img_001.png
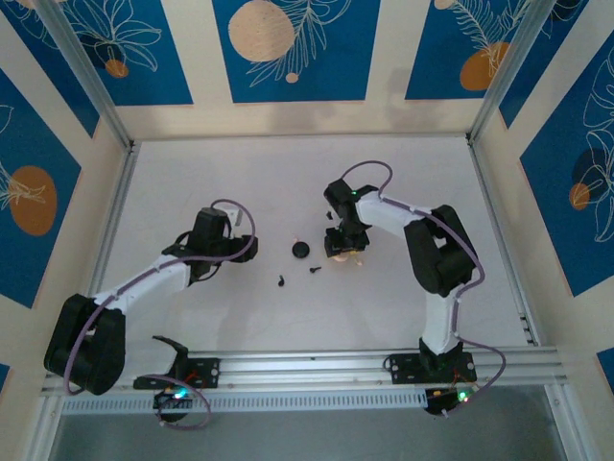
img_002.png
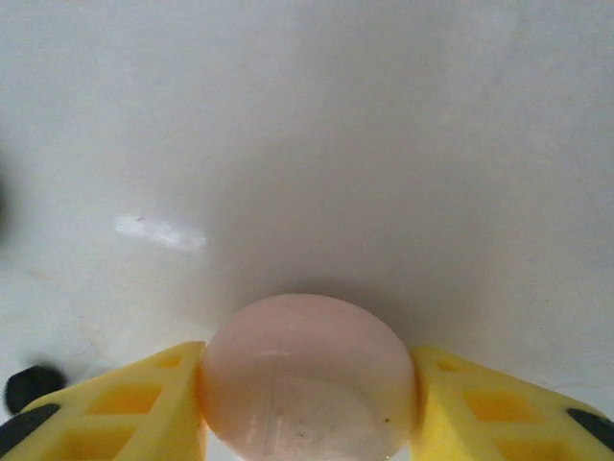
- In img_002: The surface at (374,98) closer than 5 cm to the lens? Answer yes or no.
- no
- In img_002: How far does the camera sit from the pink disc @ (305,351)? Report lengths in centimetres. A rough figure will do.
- 7 cm
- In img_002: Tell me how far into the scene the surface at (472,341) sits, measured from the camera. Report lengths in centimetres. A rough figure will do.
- 9 cm
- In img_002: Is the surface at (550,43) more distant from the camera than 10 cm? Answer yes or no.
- no
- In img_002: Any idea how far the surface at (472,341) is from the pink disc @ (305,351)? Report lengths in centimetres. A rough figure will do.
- 5 cm
